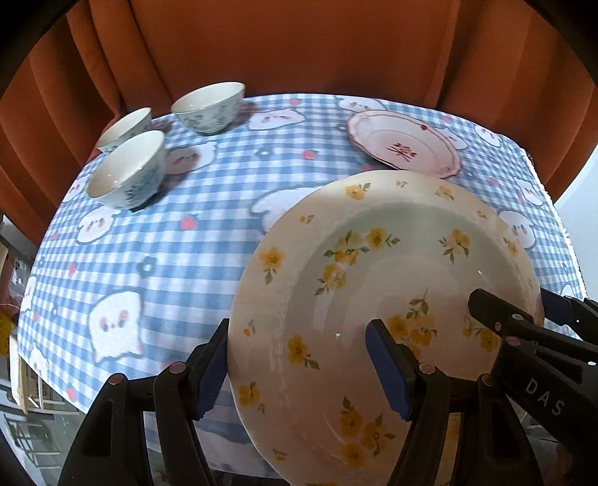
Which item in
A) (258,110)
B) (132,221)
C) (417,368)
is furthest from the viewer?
(258,110)

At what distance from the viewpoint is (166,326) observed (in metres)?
0.190

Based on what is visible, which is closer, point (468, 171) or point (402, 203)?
point (402, 203)

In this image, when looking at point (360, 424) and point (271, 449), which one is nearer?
point (271, 449)

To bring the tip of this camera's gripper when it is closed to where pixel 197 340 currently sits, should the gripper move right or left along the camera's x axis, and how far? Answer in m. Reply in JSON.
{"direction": "left", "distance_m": 0.093}

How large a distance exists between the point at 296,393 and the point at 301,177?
0.812 ft

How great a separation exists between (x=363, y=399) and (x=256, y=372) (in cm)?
6.2

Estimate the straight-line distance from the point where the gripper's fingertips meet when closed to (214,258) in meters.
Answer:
0.134

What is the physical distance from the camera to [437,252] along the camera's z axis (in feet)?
0.439

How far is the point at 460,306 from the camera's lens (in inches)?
4.93

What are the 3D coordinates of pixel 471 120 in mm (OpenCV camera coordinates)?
(437, -360, 381)

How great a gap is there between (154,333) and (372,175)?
0.234 m

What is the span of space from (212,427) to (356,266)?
0.583 ft

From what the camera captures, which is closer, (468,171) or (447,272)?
(447,272)

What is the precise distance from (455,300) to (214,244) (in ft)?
0.740

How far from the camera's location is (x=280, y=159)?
0.968 ft

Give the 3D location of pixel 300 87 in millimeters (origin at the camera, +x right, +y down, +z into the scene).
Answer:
(-1, -370, 388)

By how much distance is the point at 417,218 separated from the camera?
0.128 meters

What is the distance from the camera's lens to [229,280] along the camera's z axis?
0.213 metres

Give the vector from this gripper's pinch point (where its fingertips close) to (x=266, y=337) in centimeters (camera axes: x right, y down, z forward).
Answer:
(-1.5, 0.0, -3.0)

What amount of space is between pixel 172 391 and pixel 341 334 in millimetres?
91

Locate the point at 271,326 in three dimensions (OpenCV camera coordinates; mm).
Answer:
(-14, 30, 103)

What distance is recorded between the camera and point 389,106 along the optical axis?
380 mm

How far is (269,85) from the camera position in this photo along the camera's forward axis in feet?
1.248

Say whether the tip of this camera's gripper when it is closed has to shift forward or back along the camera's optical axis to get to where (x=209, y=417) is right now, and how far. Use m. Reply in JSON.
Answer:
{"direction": "forward", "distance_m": 0.023}

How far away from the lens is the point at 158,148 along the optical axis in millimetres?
206

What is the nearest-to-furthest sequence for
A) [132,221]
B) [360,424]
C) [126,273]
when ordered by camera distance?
[360,424] < [126,273] < [132,221]
